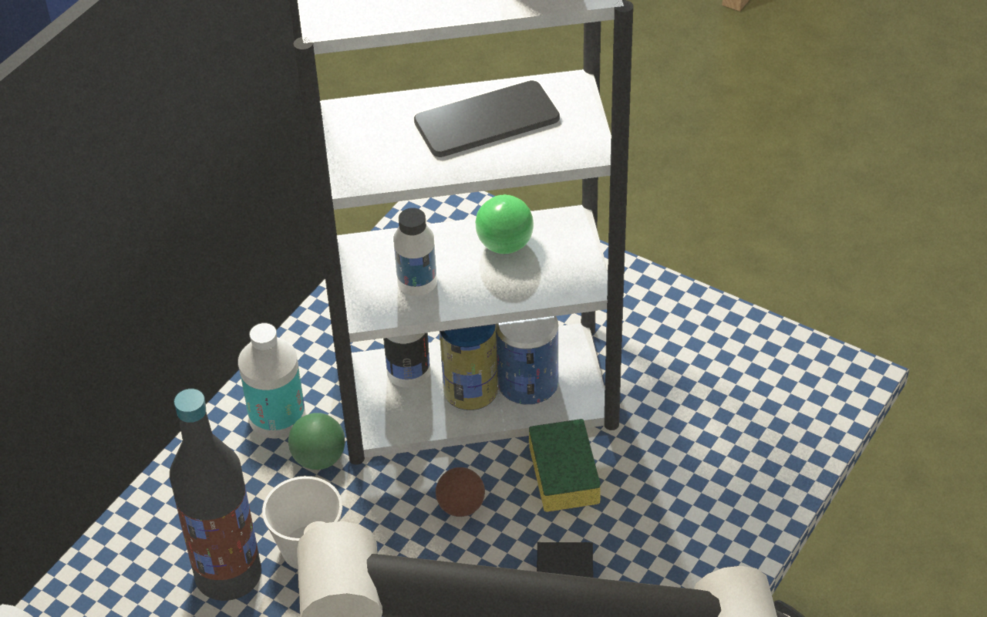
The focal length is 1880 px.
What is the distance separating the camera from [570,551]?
6.893 feet

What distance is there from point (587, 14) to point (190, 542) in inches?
28.23

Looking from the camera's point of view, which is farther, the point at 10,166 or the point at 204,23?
the point at 204,23

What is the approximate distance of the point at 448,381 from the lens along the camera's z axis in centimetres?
223.1

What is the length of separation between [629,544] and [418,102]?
0.55 metres

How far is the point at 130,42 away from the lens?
225.2 cm

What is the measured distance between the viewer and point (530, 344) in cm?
218.1

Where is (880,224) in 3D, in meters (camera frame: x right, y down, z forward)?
(0.697, -0.152, 3.385)

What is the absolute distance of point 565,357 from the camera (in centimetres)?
231.1

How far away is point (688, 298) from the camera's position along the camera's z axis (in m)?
2.39

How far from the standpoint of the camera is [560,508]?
7.112 ft

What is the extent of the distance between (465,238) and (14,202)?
0.52m

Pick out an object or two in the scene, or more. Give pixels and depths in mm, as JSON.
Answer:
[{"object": "ball", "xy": [316, 441], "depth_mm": 2175}, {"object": "bottle", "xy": [271, 382], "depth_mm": 2182}]

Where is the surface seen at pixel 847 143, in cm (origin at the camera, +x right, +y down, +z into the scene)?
(66.3, -30.9, 353.3)

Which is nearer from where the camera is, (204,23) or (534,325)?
(534,325)

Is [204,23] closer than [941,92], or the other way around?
[204,23]

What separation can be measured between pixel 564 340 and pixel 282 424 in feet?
1.19

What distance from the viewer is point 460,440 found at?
223.6 cm
